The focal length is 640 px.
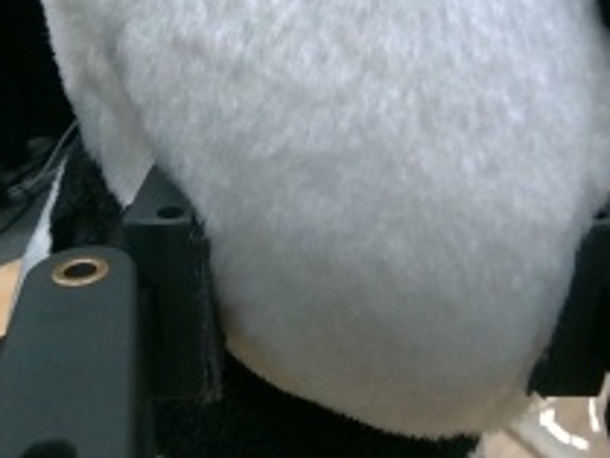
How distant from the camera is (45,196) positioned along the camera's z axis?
6.049ft

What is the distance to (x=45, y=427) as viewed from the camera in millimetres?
55

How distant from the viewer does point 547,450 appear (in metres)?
0.277

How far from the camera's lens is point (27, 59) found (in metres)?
1.971

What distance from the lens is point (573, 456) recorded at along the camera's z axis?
0.896ft

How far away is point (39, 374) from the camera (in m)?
0.061

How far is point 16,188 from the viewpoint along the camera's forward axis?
1910 millimetres

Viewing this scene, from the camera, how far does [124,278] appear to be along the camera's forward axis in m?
0.076

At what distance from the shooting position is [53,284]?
0.244ft
